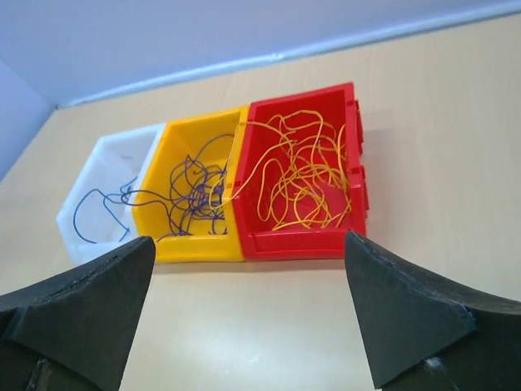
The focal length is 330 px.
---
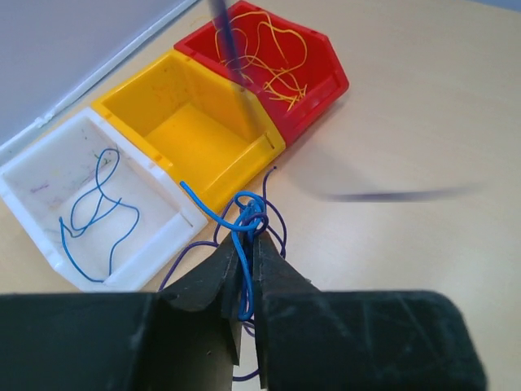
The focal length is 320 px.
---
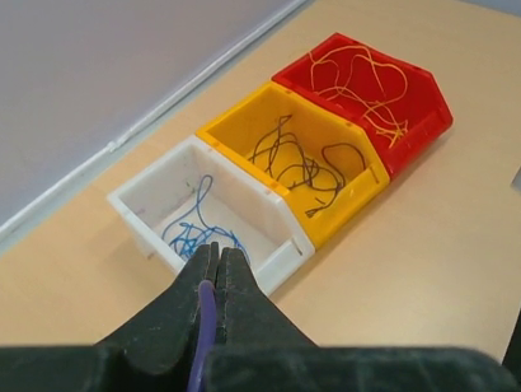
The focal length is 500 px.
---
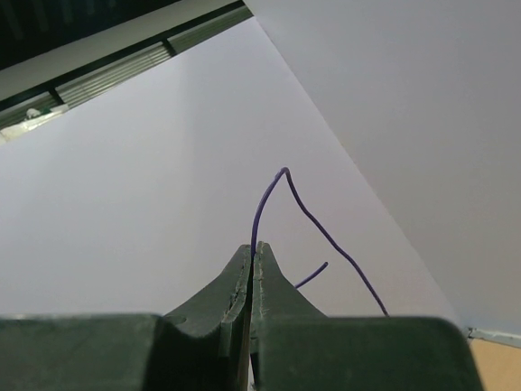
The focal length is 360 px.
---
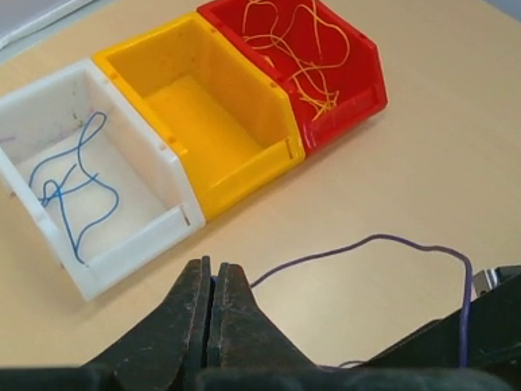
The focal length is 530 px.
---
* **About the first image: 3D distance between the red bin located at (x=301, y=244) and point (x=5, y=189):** 26.1 inches
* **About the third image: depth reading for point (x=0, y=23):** 19.1 inches
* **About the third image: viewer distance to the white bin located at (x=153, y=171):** 20.6 inches
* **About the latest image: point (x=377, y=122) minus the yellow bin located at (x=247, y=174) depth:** 4.4 inches
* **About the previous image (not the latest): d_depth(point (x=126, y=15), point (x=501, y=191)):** 65.9 inches
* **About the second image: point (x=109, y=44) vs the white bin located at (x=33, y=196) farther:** point (x=109, y=44)
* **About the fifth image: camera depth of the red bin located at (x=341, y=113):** 20.8 inches
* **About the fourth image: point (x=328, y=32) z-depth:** 25.9 inches
